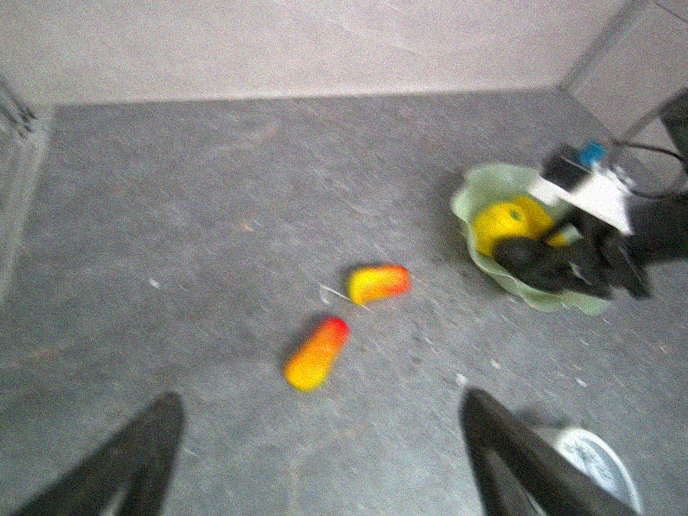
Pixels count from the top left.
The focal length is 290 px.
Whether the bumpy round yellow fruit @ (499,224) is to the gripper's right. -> Yes
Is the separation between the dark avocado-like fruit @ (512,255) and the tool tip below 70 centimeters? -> Yes
